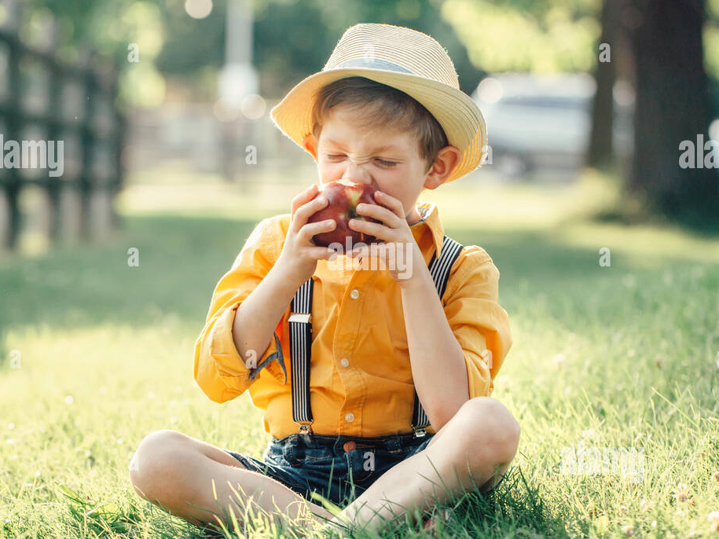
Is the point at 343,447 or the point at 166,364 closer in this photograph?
the point at 343,447

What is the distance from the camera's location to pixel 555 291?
6.28 m

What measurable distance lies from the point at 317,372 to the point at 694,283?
3.03 metres

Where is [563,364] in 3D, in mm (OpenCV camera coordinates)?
(816, 378, 3811)

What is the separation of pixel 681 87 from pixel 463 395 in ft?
32.1

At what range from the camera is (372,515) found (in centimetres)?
236

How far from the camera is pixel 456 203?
1771cm

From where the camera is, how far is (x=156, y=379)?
4.31 meters

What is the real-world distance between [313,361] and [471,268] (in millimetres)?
518

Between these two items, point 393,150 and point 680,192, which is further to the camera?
point 680,192

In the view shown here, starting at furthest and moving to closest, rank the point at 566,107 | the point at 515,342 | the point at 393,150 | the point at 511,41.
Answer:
1. the point at 566,107
2. the point at 511,41
3. the point at 515,342
4. the point at 393,150

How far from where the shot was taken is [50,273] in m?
8.37

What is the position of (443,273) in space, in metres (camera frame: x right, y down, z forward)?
(0.24, 0.01, 2.71)

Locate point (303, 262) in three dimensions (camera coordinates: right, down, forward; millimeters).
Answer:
(-143, -17, 2456)

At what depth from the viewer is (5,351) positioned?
5078 millimetres

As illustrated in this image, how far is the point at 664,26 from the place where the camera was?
1125 centimetres

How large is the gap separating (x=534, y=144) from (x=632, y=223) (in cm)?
1802

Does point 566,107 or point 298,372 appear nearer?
point 298,372

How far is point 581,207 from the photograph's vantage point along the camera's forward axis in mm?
12447

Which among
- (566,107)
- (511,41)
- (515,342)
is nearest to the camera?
(515,342)

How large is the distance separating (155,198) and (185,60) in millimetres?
22222

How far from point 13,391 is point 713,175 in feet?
30.8

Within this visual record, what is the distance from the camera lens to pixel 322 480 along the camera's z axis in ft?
8.70
